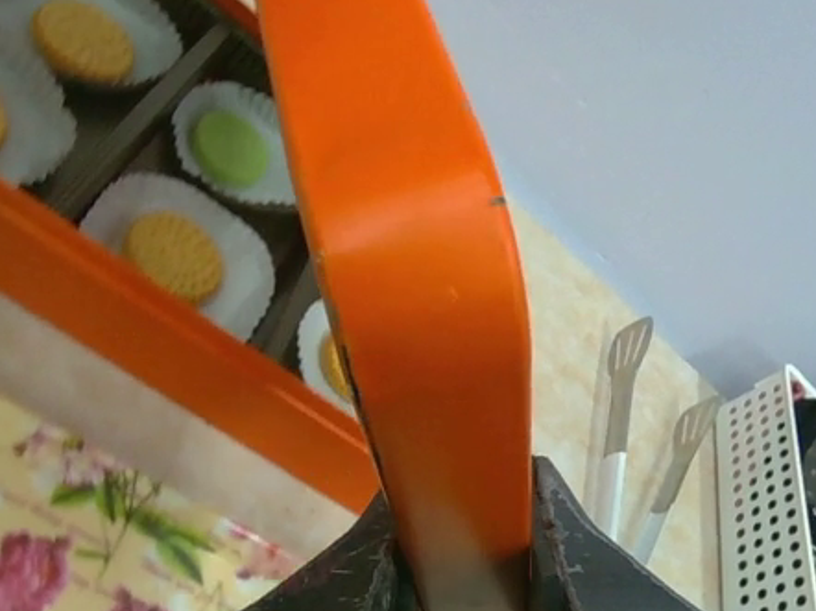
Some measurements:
Query: If the image were wrongly displayed as its mirror image, which way would one look from the orange lid to find the green cookie, left or right?
Result: right
Query: Measuring horizontal pixel position from the image's left edge, is the green cookie farther from that edge than the orange lid?
Result: no
Query: A robot must reject the incorrect claim about distance to the camera. Which does it reject: the green cookie is nearer or the orange lid is nearer?
Result: the green cookie is nearer
